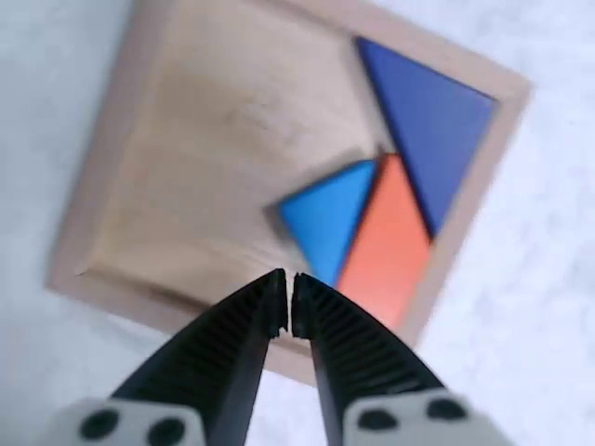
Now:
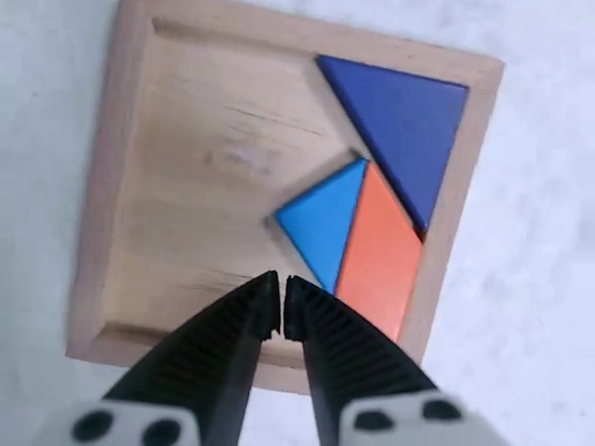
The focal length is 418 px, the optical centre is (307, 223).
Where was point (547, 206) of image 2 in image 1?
[546, 238]
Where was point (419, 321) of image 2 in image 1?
[406, 322]
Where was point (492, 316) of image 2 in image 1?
[473, 331]
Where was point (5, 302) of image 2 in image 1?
out of view
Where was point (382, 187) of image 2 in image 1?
[405, 182]
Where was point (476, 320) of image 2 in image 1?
[458, 332]
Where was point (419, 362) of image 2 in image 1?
hidden
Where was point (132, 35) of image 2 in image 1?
out of view
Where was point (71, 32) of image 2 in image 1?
out of view
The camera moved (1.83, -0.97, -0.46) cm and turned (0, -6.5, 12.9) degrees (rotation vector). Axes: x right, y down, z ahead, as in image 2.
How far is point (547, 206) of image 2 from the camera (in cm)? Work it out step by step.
Match in image 1: (546, 238)
Lens distortion: small
Without the rotation = (546, 238) rotated by (0, 6.5, -12.9) degrees = (610, 176)
Disparity in x = 610 - 547 = 63 px
Pixels from centre = 610 - 307 = 303 px
Depth = (focal length × move right - pixels from centre × move ahead) / disparity = (418 × 1.83 - 303 × (-0.46)) / 63 = (764.94 - (-139.38)) / 63 = 904.32 / 63 = 14.4 cm
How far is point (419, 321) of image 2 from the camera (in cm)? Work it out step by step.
Match in image 1: (406, 322)
Lens distortion: small
Without the rotation = (406, 322) rotated by (0, 6.5, -12.9) degrees = (478, 295)
Disparity in x = 478 - 419 = 59 px
Pixels from centre = 478 - 307 = 171 px
Depth = (focal length × move right - pixels from centre × move ahead) / disparity = (418 × 1.83 - 171 × (-0.46)) / 59 = (764.94 - (-78.66)) / 59 = 843.6 / 59 = 14.3 cm
